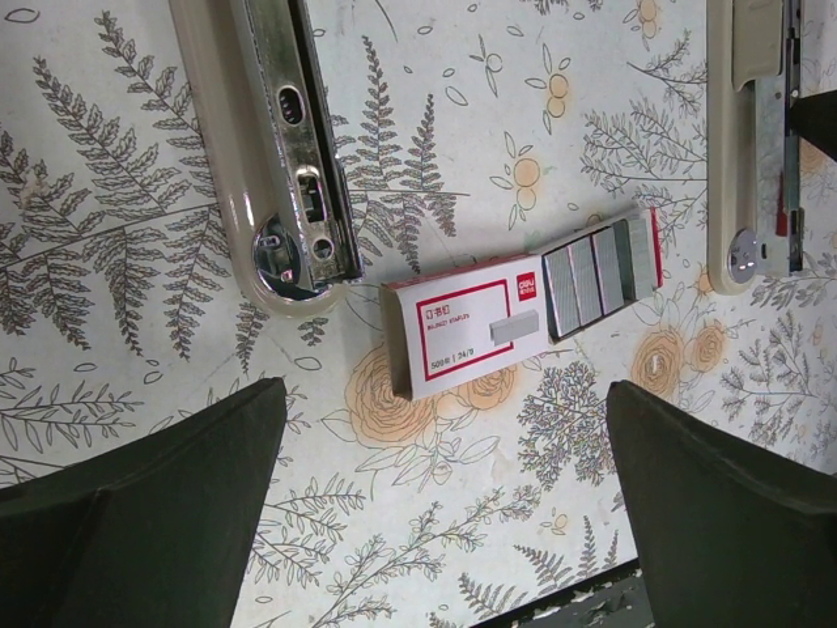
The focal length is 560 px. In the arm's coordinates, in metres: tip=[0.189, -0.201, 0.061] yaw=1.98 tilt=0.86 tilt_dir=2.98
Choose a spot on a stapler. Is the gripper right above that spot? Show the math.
Stapler: pixel (755, 26)
Spot straight below the gripper: (363, 349)
Gap right in the image ≈ 0.180 m
Gap up in the image ≈ 0.131 m
Image right, in the arm's axes = (cos(yaw), sin(yaw)) = (cos(1.98), sin(1.98)) = (-0.398, 0.917)
Image up, in the arm's axes = (-sin(yaw), cos(yaw)) = (-0.917, -0.398)
Move = gap right * image right + gap up * image up = 0.180 * (-0.398, 0.917) + 0.131 * (-0.917, -0.398) = (-0.192, 0.113) m
Target = tip + move = (0.189, -0.201) + (-0.192, 0.113) = (-0.003, -0.088) m
Distance to move = sqrt((-0.192)^2 + 0.113^2) = 0.223 m
Lined up (within 0.02 m)? 0.223 >= 0.02, so no
